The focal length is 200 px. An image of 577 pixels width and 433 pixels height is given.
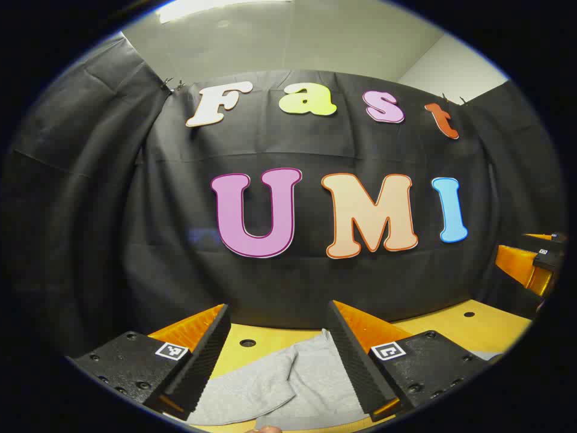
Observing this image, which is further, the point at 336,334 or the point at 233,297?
the point at 233,297

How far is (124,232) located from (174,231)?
237 mm

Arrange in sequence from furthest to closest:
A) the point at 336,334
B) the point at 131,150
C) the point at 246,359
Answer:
1. the point at 131,150
2. the point at 246,359
3. the point at 336,334

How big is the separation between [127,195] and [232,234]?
503 mm

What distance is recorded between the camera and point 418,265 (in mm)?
557

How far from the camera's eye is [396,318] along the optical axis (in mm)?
532

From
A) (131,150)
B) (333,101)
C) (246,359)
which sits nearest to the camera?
(246,359)

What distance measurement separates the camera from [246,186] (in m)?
0.632

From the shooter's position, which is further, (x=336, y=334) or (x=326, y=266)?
(x=326, y=266)

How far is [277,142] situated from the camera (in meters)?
0.655

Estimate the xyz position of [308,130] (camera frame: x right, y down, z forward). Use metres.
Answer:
(0.079, -0.372, 0.661)

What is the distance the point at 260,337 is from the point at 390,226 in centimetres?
61.7

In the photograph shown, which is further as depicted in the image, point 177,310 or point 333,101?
point 333,101

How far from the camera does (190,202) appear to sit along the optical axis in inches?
24.89

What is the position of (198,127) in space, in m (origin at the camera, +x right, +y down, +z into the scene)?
(-0.382, -0.440, 0.681)

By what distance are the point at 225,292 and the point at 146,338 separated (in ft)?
1.996

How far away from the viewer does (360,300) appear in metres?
0.585

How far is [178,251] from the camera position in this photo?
0.610 metres

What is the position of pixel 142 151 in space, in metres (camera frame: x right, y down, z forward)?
(-0.639, -0.328, 0.620)

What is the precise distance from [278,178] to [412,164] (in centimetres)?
54.4

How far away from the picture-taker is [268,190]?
24.76 inches

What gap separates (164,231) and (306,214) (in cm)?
52.4

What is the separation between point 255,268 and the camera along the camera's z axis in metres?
0.604
